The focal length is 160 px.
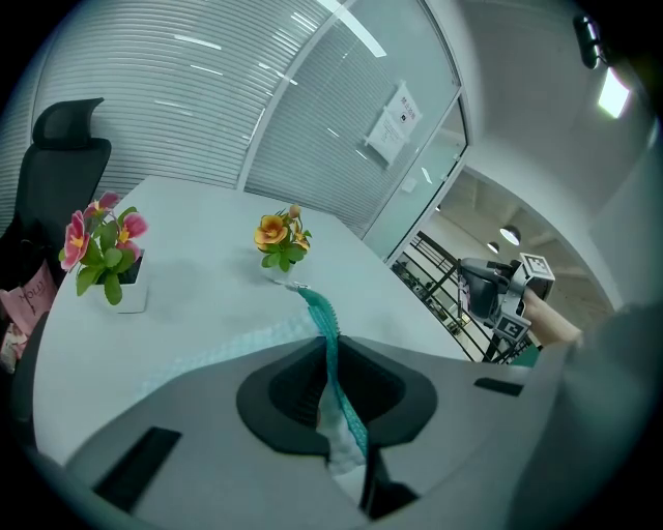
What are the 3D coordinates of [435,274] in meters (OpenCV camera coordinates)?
(1.961, 0.238, 2.577)

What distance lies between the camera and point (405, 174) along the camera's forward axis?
1.13 metres

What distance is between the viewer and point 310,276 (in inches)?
15.50

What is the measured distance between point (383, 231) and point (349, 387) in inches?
76.07

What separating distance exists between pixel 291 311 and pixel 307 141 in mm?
758

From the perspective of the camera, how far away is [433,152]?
128.6 centimetres

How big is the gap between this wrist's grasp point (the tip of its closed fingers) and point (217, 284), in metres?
0.25

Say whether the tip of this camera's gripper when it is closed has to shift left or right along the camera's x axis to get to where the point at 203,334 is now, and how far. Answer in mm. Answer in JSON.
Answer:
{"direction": "left", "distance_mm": 182}

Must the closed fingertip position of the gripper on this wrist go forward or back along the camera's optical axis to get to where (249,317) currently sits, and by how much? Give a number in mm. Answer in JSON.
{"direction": "forward", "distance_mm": 121}

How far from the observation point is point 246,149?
1.713ft

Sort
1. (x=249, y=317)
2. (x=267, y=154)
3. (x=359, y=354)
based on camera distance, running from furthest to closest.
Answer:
1. (x=267, y=154)
2. (x=249, y=317)
3. (x=359, y=354)

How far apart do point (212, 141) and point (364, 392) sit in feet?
2.61

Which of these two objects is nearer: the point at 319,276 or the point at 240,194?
the point at 319,276

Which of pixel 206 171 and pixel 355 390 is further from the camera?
pixel 206 171

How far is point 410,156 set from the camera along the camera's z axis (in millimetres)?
1036

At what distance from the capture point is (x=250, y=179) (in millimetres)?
624

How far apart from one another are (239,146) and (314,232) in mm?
482

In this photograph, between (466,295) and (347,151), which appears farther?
(347,151)

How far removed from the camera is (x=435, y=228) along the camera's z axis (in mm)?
4508

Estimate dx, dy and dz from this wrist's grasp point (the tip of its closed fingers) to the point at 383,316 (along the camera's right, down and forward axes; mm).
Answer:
(142, 98, 300)

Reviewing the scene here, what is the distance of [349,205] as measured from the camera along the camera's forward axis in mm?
1077

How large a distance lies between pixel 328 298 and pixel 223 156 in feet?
2.23

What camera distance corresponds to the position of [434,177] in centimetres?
156.5

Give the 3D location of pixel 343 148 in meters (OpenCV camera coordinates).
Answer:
(0.075, -0.627, 0.750)

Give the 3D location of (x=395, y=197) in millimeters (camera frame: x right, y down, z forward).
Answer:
(573, -571, 1258)

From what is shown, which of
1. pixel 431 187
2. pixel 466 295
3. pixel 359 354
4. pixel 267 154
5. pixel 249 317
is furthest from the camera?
pixel 431 187

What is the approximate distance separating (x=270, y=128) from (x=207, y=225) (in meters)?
0.51
